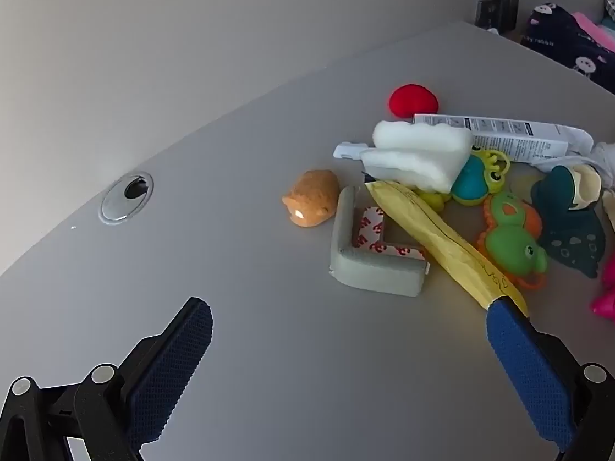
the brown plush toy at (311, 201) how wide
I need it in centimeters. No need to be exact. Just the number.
4
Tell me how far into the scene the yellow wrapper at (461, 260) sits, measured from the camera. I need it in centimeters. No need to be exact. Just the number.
18
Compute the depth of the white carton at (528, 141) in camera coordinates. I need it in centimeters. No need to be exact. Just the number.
26
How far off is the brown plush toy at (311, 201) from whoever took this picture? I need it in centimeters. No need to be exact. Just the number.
23
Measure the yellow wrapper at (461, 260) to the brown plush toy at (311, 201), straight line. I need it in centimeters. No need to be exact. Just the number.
11
